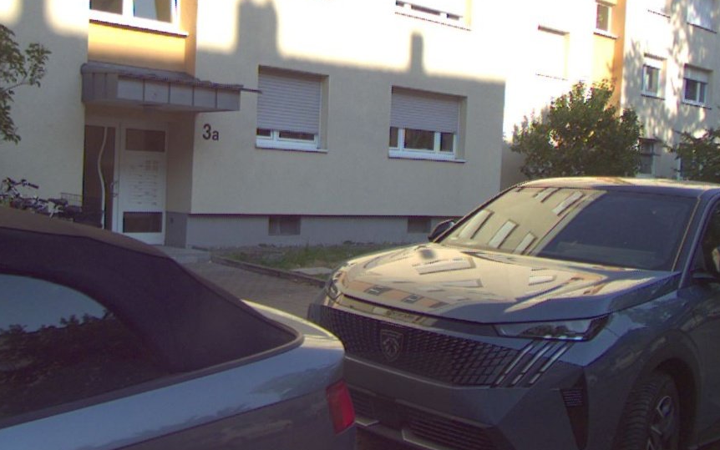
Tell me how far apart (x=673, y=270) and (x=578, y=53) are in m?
23.3

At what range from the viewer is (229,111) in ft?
45.4

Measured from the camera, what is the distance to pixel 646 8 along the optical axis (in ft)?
97.2

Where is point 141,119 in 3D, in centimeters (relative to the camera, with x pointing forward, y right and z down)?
(1339, -363, -169)

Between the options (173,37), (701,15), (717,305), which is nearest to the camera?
(717,305)

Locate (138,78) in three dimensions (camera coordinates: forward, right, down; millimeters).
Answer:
(11258, -3099, -1973)

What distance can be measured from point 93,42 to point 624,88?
21.1m

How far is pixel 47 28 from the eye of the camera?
11272mm

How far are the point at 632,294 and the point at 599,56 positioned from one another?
1003 inches

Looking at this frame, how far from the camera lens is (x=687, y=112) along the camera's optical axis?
32.3 metres

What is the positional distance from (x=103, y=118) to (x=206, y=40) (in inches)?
83.0

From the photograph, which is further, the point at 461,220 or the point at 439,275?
the point at 461,220

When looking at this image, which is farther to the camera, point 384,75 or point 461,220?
point 384,75

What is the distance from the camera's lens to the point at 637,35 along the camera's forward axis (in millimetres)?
29361

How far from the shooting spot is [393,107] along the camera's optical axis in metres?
17.1

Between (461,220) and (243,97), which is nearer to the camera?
(461,220)

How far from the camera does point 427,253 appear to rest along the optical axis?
499 cm

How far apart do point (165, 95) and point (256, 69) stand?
9.40 ft

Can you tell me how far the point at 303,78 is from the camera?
15331 mm

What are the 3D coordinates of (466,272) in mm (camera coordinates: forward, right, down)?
(4475, 524, 235)

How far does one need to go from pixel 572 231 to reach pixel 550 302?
2.60 metres

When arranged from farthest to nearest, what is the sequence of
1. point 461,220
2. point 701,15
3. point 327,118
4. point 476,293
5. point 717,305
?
1. point 701,15
2. point 327,118
3. point 461,220
4. point 717,305
5. point 476,293

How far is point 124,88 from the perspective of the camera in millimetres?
11087
